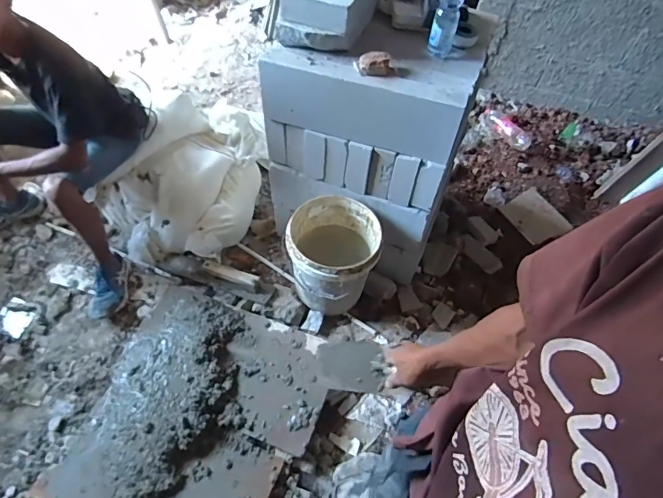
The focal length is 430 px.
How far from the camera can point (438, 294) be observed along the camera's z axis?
1798mm

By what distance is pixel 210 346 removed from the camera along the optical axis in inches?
59.06

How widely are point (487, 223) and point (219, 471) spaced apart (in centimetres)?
149.6

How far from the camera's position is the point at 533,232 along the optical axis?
1.950 metres

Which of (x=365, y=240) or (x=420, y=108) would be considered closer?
(x=420, y=108)

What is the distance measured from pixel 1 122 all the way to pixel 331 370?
4.884ft

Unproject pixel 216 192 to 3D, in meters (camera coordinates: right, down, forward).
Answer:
(-0.484, -0.239, 1.807)

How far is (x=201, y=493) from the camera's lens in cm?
127.0

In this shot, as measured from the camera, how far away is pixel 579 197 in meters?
2.226

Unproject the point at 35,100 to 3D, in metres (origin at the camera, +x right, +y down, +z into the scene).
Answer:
(-0.961, -0.484, 1.397)

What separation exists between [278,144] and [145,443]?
1046mm

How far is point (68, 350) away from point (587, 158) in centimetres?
272.6

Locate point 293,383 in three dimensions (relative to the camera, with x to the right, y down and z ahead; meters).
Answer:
(-0.130, 0.459, 1.464)

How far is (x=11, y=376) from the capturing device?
1545 mm

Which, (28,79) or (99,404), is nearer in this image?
(28,79)

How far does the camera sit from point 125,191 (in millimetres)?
1773

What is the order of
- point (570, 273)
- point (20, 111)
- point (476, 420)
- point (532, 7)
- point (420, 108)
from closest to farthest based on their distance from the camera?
point (570, 273) < point (476, 420) < point (420, 108) < point (20, 111) < point (532, 7)

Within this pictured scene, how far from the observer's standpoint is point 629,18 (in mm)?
2134

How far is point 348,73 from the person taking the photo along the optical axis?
3.986 ft

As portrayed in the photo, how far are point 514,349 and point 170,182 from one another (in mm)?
1636

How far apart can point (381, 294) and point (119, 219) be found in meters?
1.126

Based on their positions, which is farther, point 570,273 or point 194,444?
point 194,444

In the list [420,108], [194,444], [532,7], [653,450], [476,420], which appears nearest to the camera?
[653,450]
